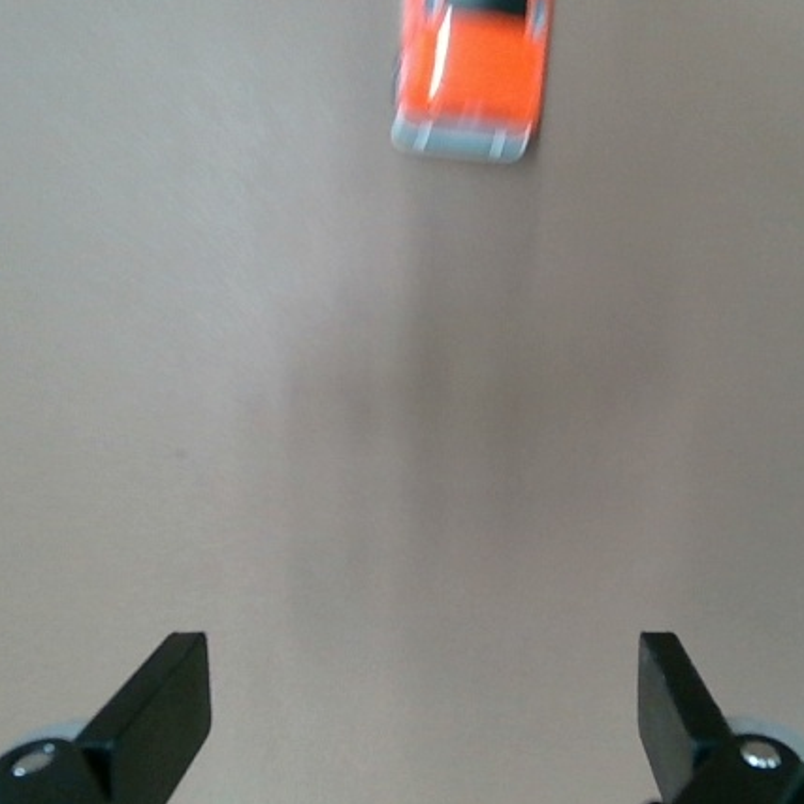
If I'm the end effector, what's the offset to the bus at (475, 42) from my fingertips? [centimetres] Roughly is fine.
Right by 1cm, up by 16cm and forward by 9cm.

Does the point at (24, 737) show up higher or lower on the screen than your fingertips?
Lower.

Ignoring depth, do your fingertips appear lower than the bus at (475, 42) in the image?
Yes.

